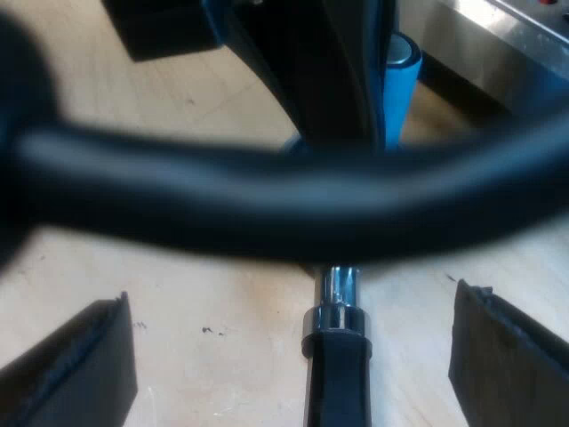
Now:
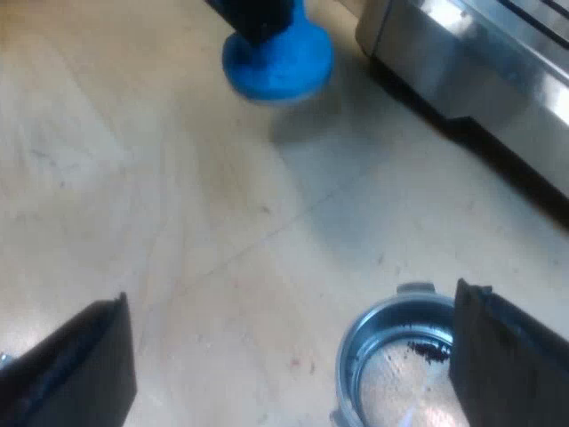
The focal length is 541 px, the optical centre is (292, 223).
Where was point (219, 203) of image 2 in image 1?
[148, 97]
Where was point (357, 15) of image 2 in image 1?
out of view
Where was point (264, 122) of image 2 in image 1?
hidden
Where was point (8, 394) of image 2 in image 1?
on the gripper
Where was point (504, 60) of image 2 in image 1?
out of view
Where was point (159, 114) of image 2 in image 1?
[89, 31]
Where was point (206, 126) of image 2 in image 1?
hidden
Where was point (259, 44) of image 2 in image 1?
moved
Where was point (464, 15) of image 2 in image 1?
out of view
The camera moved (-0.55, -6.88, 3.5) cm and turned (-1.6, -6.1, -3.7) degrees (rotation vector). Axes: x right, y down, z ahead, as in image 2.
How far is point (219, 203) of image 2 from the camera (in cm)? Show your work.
In image 1: (148, 97)
Lens distortion: small
Corrected for the turn = (148, 97) rotated by (1.6, 6.1, 3.7) degrees = (216, 77)
Parallax in y = 77 - 203 = -126 px
Pixels from centre = 77 - 223 = -146 px
Depth = (focal length * move down - pixels from centre * move ahead) / parallax = (541 * (-6.88) - (-146) * 3.5) / (-126) = (-3722.08 - (-511)) / (-126) = -3211.08 / (-126) = 25.5 cm
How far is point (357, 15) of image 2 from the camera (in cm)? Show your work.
In image 1: out of view, so can't triangulate
Depth by eye: about 32.0 cm
